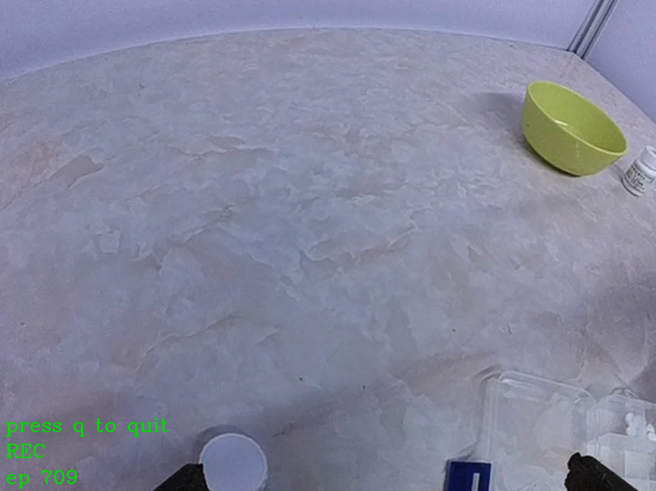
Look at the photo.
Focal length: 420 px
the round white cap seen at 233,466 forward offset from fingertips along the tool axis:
43 mm.
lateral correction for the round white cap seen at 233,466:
Left.
